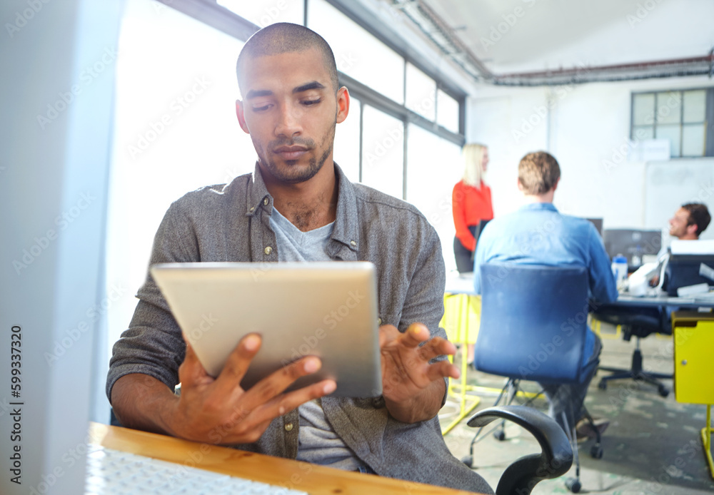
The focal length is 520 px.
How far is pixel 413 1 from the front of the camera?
4.59m

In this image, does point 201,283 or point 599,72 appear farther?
point 599,72

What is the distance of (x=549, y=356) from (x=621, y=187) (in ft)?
18.7

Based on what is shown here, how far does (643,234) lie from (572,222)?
274 cm

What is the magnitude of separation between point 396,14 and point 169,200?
337 centimetres

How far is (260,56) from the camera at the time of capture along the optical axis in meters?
1.14

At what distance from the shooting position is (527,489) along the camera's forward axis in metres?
1.00

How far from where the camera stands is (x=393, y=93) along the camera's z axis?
211 inches

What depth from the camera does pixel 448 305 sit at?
10.1 ft

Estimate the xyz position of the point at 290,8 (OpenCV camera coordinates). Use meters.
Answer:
(-0.45, -1.62, 3.51)

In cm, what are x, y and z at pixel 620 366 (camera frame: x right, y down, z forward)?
(223, 101, 438)

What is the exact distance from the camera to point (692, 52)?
652cm

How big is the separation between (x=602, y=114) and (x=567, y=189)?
112 cm

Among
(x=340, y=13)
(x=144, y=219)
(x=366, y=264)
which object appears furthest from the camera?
(x=340, y=13)

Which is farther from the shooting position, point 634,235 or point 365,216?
point 634,235

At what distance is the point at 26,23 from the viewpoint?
30cm

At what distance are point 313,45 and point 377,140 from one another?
394 centimetres

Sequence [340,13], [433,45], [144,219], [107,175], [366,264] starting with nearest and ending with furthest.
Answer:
1. [107,175]
2. [366,264]
3. [144,219]
4. [340,13]
5. [433,45]

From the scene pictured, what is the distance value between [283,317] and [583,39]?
688cm

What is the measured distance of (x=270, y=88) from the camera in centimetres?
111

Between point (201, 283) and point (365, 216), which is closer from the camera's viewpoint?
point (201, 283)

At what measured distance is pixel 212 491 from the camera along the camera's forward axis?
57 centimetres

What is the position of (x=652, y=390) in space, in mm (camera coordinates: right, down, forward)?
(2125, 1028, 3721)
